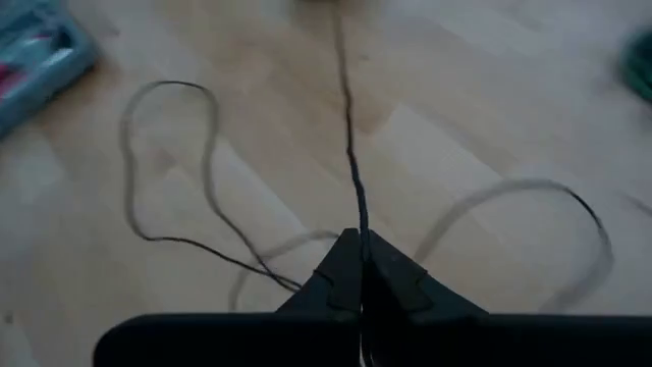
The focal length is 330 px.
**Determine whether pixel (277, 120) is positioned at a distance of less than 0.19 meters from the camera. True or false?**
false

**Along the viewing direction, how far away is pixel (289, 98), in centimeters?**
about 29.6 centimeters

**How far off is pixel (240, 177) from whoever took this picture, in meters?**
about 0.273 meters

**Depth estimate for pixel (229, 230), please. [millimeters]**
about 258 millimeters

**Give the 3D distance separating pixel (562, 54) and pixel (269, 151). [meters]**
about 0.258 meters

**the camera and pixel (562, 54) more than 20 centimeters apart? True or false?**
true

